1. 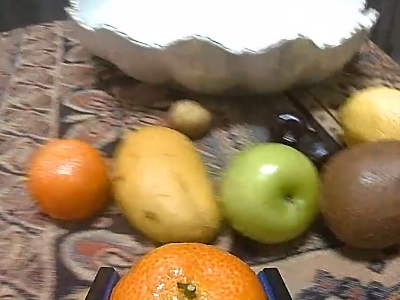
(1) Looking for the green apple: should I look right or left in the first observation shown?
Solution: Right.
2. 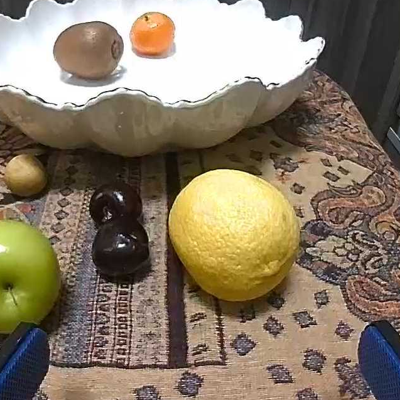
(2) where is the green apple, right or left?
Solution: Left.
